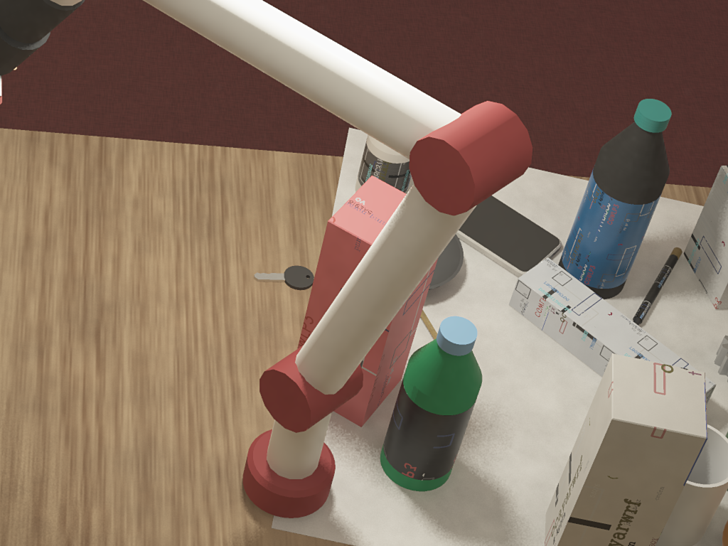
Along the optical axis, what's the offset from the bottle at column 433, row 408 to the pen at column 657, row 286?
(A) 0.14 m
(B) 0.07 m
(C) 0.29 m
C
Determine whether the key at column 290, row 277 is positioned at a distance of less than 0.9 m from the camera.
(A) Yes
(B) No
B
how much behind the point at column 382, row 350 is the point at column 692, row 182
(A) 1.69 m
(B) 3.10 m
A
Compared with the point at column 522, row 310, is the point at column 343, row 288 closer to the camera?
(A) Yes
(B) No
A
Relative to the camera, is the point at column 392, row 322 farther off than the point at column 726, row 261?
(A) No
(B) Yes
A
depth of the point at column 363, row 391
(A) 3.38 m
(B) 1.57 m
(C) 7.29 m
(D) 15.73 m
B
